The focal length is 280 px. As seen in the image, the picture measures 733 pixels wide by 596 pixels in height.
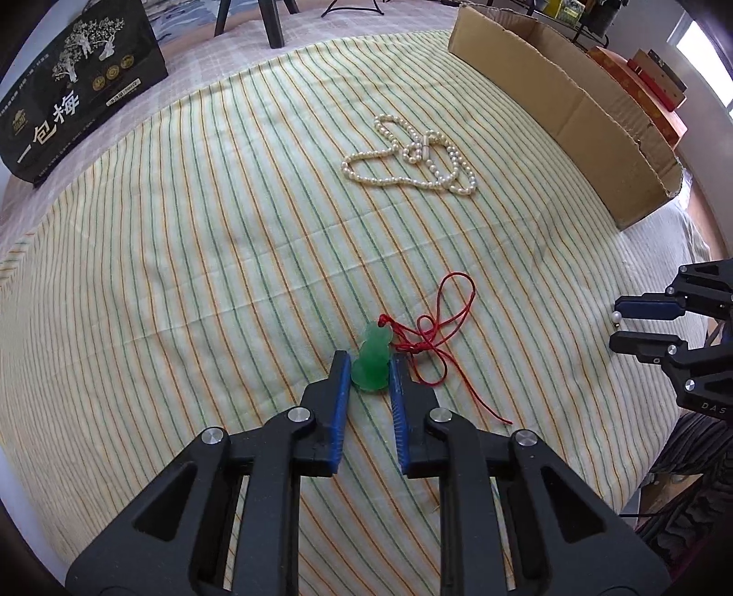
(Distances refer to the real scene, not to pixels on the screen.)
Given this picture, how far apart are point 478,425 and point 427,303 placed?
0.064 meters

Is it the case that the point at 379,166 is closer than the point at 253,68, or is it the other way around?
the point at 379,166

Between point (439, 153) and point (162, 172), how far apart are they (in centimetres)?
18.2

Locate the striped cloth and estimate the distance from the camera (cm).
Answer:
(184, 256), 12.4 cm

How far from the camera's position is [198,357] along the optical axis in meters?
0.112

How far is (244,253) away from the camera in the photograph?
0.419 ft

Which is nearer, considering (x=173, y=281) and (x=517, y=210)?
(x=173, y=281)

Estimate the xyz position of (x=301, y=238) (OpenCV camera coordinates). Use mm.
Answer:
(-32, -24, 133)

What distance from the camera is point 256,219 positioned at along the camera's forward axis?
13.4cm

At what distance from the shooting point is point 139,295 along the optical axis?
115mm

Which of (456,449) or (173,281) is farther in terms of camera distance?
(173,281)

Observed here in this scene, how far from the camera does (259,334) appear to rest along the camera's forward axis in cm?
11.8

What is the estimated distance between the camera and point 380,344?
11.8 centimetres

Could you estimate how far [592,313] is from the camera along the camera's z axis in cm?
13.6

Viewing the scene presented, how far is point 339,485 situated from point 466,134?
21.8 cm

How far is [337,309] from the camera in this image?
0.124m

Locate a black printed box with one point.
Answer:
(68, 88)

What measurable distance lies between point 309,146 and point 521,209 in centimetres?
13.3

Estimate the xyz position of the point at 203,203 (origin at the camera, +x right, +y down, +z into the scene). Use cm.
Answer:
(-9.2, -4.8, 13.4)
